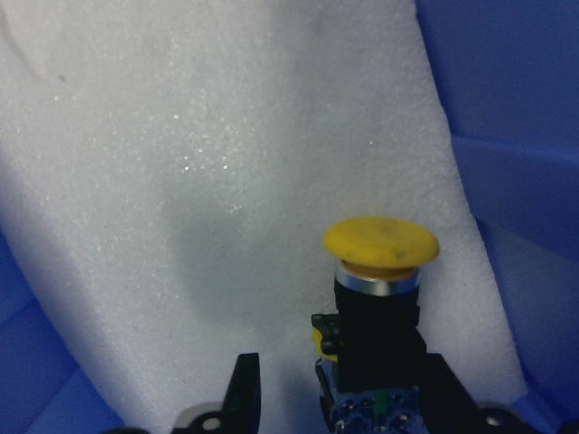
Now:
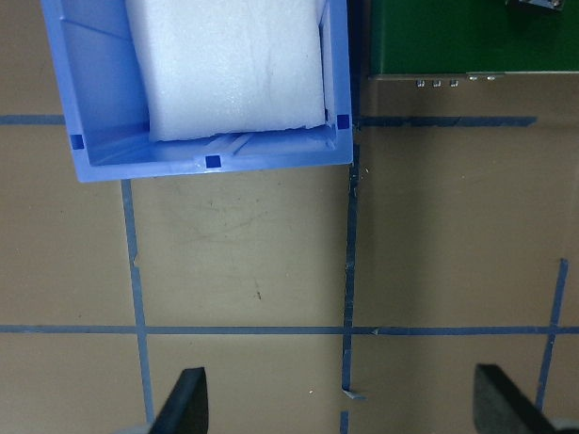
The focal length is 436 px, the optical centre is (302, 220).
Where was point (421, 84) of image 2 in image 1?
out of view
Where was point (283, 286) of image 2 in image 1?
out of view
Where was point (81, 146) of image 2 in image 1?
out of view
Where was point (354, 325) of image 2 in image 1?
out of view
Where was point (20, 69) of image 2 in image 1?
out of view
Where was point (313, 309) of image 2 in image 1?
out of view
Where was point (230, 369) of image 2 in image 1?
out of view
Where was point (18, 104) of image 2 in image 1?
out of view
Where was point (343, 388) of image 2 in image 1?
out of view
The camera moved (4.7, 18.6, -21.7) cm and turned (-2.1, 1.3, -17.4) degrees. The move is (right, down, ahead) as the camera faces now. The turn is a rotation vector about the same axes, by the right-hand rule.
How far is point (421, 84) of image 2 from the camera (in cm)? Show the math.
In image 1: out of view, so can't triangulate
Depth by eye ≈ 36.9 cm
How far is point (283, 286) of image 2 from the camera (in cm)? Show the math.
In image 1: out of view, so can't triangulate
Depth by eye ≈ 49.5 cm
